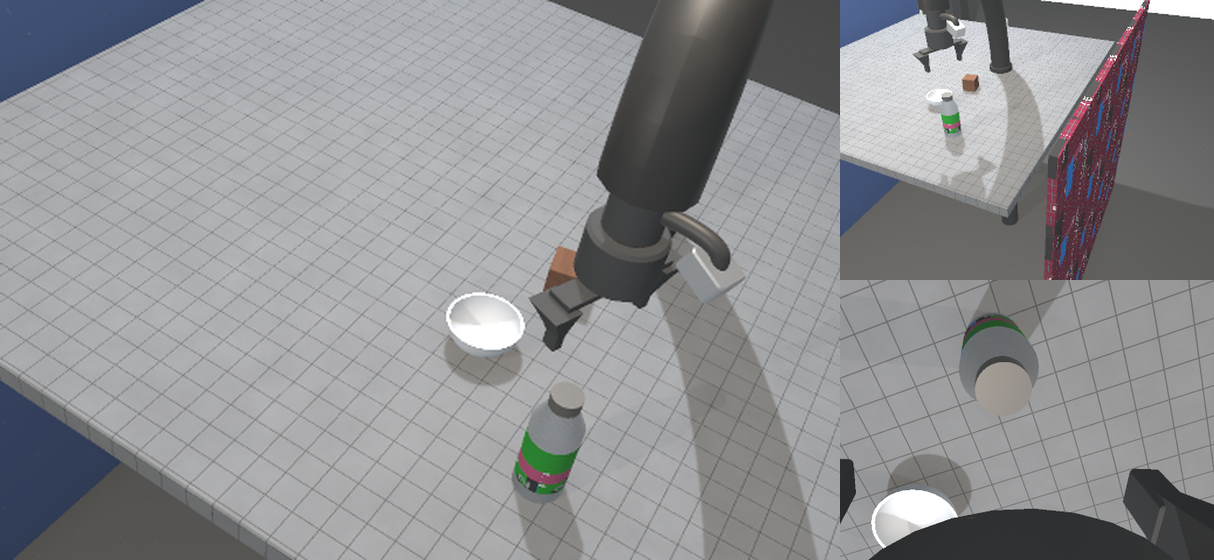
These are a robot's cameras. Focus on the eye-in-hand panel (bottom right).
How big is the sideways gap from the hand to the bottle seen at (998,364), and which way, in mm? Reply in plain English. I'd say 7 millimetres to the right.
Compared with the jaws, is the bowl seen at (909,512) on the left or the right? Reply in plain English. Left, I think.
How far ahead of the fingertips, along the approach axis, is the bottle seen at (998,364), in mm? Reply in plain English. Around 81 millimetres forward.
How far to go forward till I'm level with the bowl seen at (909,512), in mm? Reply in plain English. It's 209 millimetres.
To aim straight at the bowl seen at (909,512), how far up or down in the end effector's frame should the gripper travel, in mm? Reply in plain English. Jog 167 millimetres down.
